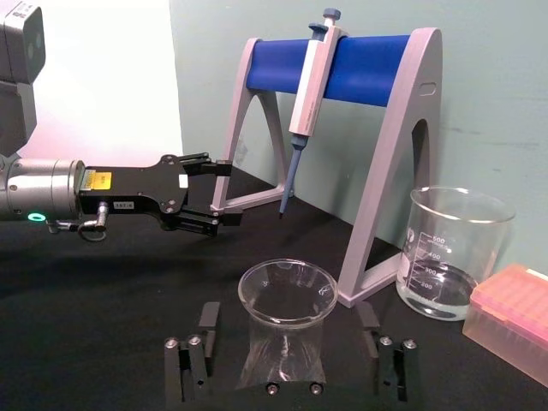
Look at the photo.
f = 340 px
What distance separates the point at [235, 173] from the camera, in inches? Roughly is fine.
approx. 30 inches

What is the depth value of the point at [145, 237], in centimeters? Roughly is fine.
approx. 48 centimeters

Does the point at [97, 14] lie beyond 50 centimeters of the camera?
yes

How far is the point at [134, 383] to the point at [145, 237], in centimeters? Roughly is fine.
approx. 25 centimeters

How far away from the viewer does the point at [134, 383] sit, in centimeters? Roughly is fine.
approx. 27 centimeters

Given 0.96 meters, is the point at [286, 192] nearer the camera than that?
yes

